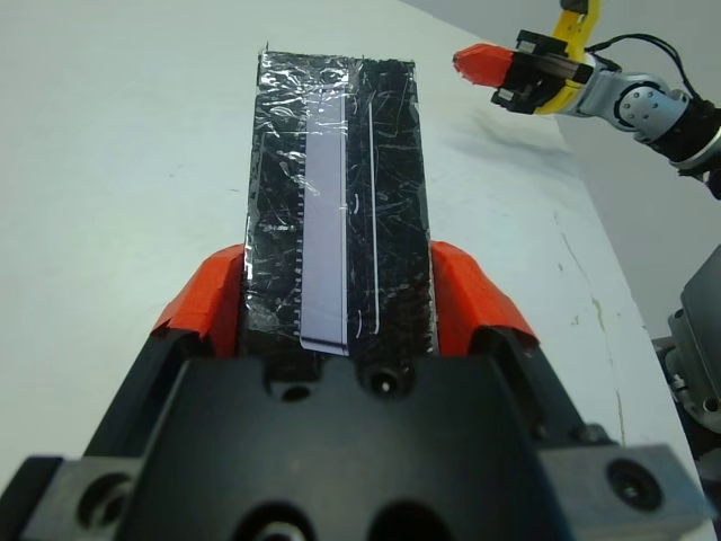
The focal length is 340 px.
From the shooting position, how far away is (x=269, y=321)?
10.2 cm

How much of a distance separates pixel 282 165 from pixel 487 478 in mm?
107

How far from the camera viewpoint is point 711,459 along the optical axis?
0.244 meters

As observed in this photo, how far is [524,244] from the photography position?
262 mm

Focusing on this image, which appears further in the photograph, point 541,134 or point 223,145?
point 541,134

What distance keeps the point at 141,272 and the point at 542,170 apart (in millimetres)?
384

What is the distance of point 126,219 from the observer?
172 millimetres

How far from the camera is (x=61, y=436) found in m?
0.111

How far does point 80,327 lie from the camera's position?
5.28 inches

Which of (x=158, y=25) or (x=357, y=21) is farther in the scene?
(x=357, y=21)

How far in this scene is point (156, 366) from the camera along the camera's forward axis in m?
0.071

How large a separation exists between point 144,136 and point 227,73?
122mm

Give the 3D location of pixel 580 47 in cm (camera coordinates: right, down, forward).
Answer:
(20.9, -20.6, 28.9)

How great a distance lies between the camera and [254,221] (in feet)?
0.365

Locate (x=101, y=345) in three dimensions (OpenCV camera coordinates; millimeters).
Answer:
(-93, 24, 132)

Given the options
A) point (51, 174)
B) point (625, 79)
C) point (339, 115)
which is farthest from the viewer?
point (625, 79)

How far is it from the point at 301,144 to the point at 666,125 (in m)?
0.392
